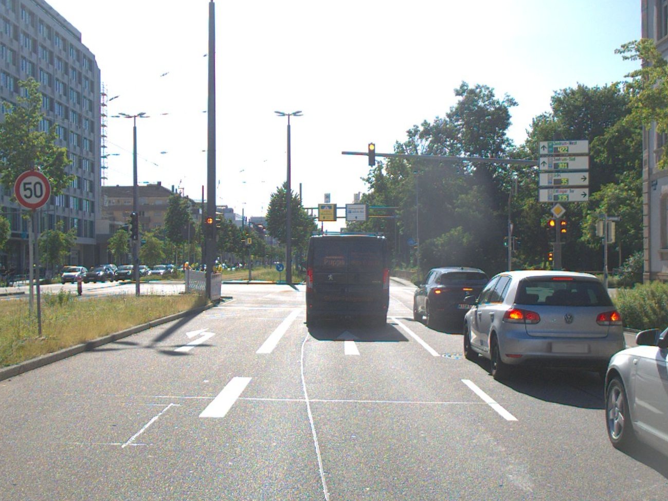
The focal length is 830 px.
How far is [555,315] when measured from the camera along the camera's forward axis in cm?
1103

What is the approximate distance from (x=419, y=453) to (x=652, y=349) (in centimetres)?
214

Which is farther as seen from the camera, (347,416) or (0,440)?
(347,416)

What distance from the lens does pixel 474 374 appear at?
11884 millimetres

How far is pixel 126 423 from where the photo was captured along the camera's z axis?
7.82 m

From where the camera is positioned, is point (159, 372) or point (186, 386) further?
point (159, 372)

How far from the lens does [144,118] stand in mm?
64359

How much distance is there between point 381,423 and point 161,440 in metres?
2.16

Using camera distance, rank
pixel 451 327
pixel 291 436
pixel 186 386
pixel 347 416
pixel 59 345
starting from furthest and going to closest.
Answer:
pixel 451 327
pixel 59 345
pixel 186 386
pixel 347 416
pixel 291 436

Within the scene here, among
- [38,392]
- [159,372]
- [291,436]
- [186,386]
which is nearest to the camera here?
[291,436]

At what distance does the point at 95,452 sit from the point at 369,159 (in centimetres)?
2618

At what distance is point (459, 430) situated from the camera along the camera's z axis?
7907 mm

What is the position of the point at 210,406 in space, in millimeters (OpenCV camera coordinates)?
(-1303, 1575, 8734)

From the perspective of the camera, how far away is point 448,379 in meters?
11.3

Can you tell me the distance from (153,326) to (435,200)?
57.4 m

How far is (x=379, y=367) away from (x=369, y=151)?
20236mm

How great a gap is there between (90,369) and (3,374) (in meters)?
1.47

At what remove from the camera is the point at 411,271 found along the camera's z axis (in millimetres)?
72086

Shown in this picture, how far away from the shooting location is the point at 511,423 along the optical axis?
8250 mm

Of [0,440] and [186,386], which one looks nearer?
[0,440]

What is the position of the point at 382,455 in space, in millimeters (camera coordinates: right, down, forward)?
(391, 1589, 6734)

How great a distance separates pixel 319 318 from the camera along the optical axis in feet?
68.3

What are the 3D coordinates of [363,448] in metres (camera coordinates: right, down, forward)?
(0.24, 1.58, 6.92)
